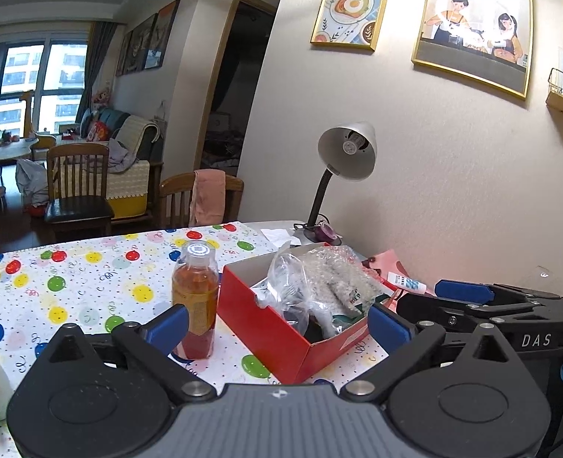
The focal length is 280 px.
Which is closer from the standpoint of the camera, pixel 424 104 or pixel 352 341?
pixel 352 341

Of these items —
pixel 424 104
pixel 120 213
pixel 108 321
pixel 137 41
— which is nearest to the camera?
pixel 108 321

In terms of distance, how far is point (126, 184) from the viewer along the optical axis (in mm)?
1768

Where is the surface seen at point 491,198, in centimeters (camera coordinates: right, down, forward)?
(59.7, -9.3, 62.6)

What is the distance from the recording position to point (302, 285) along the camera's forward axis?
18.00 inches

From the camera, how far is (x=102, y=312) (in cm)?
40.6

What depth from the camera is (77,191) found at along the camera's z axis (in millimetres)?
1502

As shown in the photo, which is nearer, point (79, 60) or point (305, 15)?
point (305, 15)

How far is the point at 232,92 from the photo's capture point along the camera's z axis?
415.6 cm

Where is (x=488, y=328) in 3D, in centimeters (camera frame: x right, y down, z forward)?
(7.6, 3.6, 7.7)

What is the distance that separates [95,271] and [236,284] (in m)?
0.332

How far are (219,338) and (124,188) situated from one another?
174.6 centimetres

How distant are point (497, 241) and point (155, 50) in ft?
9.560

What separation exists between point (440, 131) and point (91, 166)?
1930 mm

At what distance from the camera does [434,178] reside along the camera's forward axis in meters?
0.749

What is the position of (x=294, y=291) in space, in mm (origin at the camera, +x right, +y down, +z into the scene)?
(21, 100, 441)

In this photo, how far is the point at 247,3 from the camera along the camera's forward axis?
1814mm

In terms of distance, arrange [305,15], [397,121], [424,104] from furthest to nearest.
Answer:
[305,15] > [397,121] > [424,104]

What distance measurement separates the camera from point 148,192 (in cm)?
202.1

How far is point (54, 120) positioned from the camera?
10.285 feet

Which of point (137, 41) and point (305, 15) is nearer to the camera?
point (305, 15)

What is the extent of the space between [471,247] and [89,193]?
6.824ft

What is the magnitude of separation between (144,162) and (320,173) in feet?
4.752
